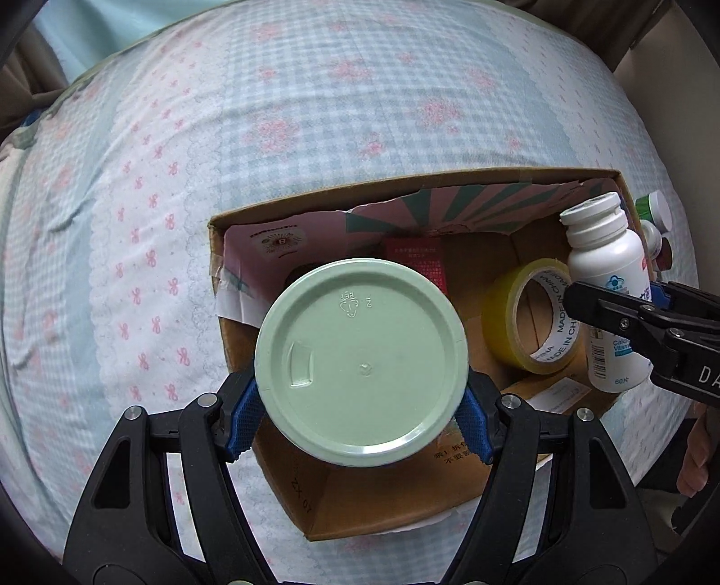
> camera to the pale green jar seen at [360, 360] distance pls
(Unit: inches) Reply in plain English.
Somewhere near 3.3 in.
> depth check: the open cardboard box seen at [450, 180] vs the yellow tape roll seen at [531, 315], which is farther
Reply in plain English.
The yellow tape roll lies farther out.
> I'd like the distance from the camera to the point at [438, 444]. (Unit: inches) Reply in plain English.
About 6.3 in from the camera.
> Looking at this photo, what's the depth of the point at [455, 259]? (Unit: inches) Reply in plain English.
That's 8.7 in.
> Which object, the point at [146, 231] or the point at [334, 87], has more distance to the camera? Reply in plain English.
the point at [334, 87]
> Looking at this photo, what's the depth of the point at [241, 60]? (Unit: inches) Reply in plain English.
It's about 9.7 in away.
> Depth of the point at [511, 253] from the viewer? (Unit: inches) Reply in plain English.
8.9 in.
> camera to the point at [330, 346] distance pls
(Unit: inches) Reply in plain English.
Close to 3.3 in.
